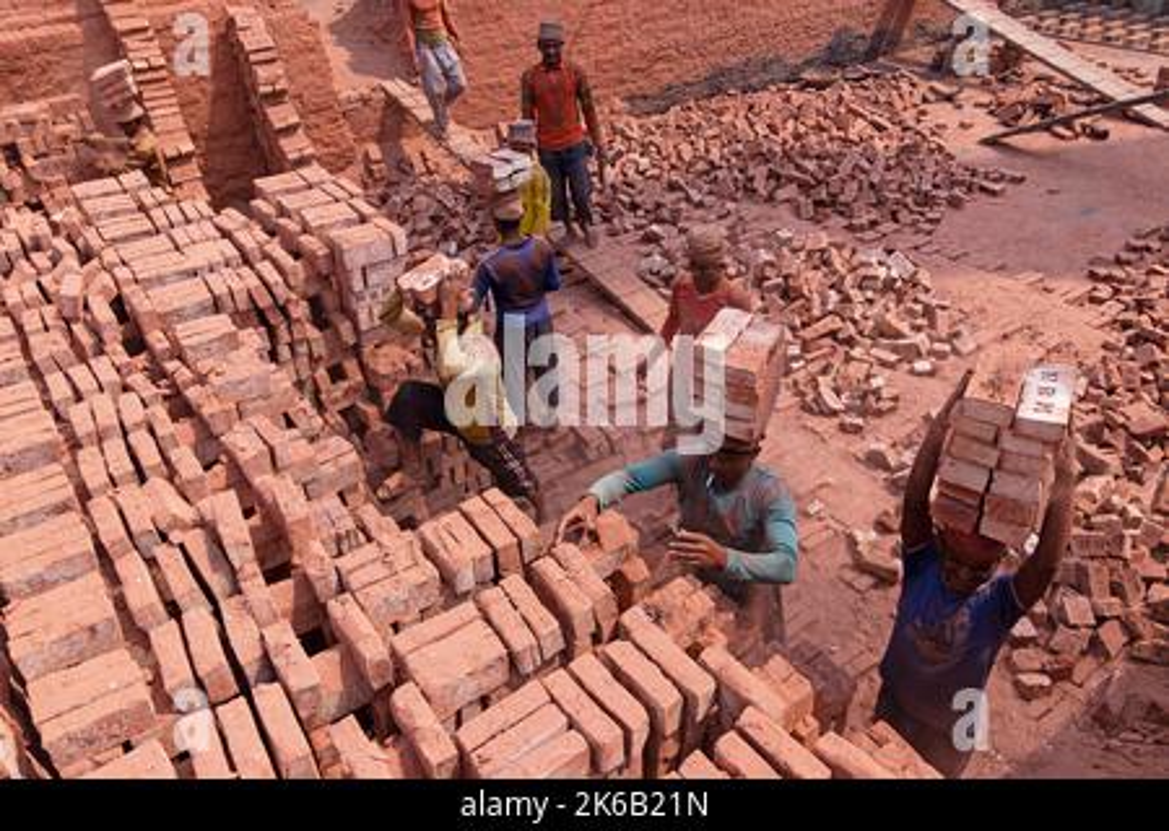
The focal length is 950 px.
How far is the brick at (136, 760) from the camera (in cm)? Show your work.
Edges: (81, 777), (177, 776)
Actual size ≈ 28.4 cm
Size in pixels = √((177 - 81)² + (777 - 776)²) = 96 px
Depth = focal length · actual size / size in pixels = 950 · 28.4 / 96 = 281.0 cm
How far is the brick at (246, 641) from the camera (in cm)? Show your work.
Edges: (229, 598), (260, 683)
Actual size ≈ 31.6 cm
Size in pixels = √((260 - 229)² + (683 - 598)²) = 90 px
Depth = focal length · actual size / size in pixels = 950 · 31.6 / 90 = 333.6 cm
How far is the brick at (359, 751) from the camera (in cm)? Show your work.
Edges: (348, 715), (377, 779)
Actual size ≈ 21.4 cm
Size in pixels = √((377 - 348)² + (779 - 715)²) = 70 px
Depth = focal length · actual size / size in pixels = 950 · 21.4 / 70 = 290.4 cm
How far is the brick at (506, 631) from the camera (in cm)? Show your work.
Edges: (486, 588), (535, 671)
Actual size ≈ 33.0 cm
Size in pixels = √((535 - 486)² + (671 - 588)²) = 96 px
Depth = focal length · actual size / size in pixels = 950 · 33.0 / 96 = 326.6 cm
